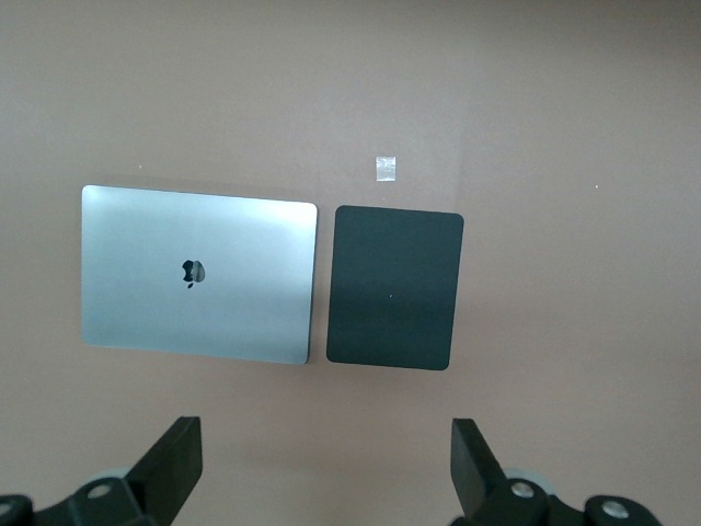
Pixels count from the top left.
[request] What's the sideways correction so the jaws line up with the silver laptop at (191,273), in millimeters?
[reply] left: 201
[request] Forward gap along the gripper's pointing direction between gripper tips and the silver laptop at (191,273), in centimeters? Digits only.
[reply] 38.7
